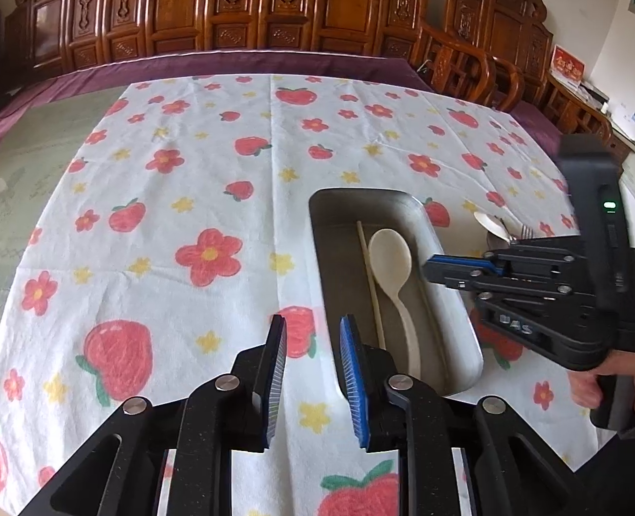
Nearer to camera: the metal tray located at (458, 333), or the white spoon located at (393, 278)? metal tray
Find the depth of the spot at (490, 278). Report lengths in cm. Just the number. 17.3
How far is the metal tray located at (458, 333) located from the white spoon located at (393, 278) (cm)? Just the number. 8.2
